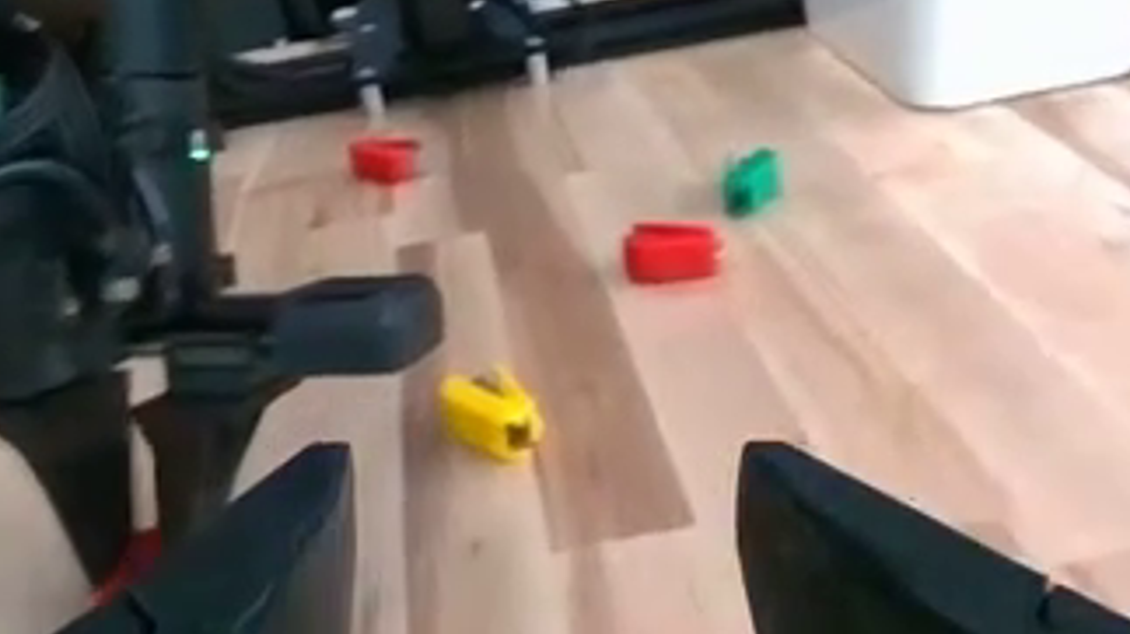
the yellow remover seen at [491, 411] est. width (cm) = 3.5
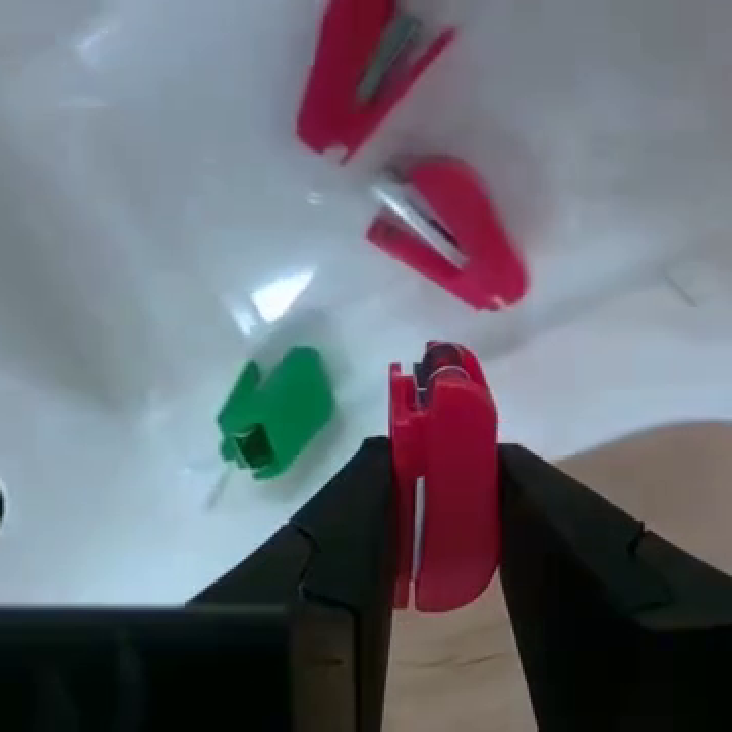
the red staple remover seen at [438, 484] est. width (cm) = 1.4
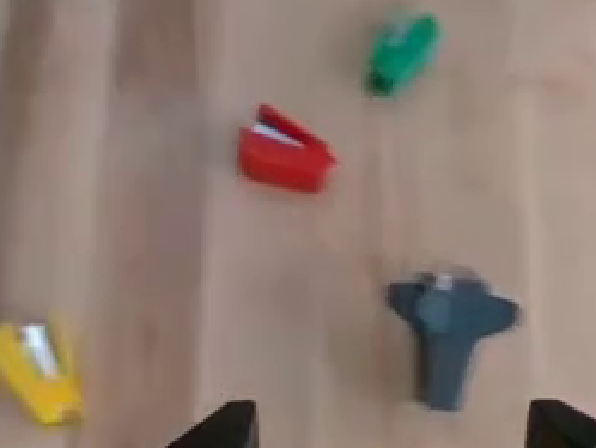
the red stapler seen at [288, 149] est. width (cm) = 2.8
